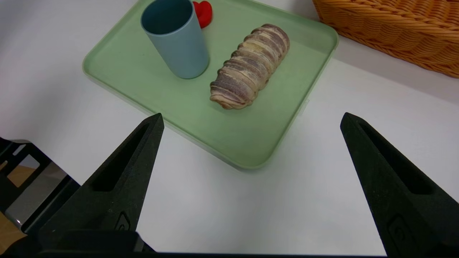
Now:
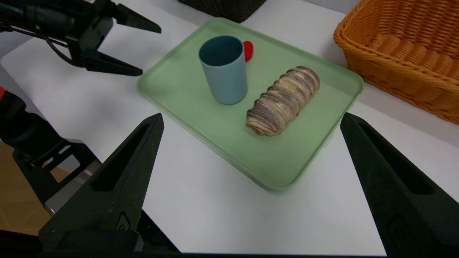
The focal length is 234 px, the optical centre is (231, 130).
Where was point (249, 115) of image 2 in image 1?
[212, 88]
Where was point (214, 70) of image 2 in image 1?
[162, 39]
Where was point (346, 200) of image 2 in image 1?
[326, 170]
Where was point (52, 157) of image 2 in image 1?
[6, 160]
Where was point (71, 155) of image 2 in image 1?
[29, 155]
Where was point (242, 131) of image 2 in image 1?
[208, 107]
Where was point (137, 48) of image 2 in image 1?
[79, 24]
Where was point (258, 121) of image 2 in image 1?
[222, 94]
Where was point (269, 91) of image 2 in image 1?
[232, 57]
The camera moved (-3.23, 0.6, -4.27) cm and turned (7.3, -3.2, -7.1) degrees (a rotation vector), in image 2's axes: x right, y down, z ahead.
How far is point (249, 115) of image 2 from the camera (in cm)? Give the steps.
Match in image 1: (212, 88)
Lens distortion: small
With the camera's turn undone = (212, 88) rotated by (-7.3, 3.2, 7.1) degrees = (229, 117)
Shift in x = 229 - 249 = -20 px
Pixels from centre = 229 - 231 = -2 px
Depth = (focal length · move right - pixels from centre · move ahead) / shift = (234 · (-3.23) - (-2) · (-4.27)) / (-20) = (-755.82 - 8.54) / (-20) = -764.36 / (-20) = 38.2 cm
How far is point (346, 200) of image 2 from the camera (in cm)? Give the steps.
Match in image 1: (326, 170)
Lens distortion: small
With the camera's turn undone = (326, 170) rotated by (-7.3, 3.2, 7.1) degrees = (337, 216)
Shift in y = 216 - 200 = 16 px
Pixels from centre = 216 - 130 = 86 px
Depth = (focal length · move down - pixels from centre · move ahead) / shift = (234 · 0.6 - 86 · (-4.27)) / 16 = (140.4 - (-367.22)) / 16 = 507.62 / 16 = 31.7 cm
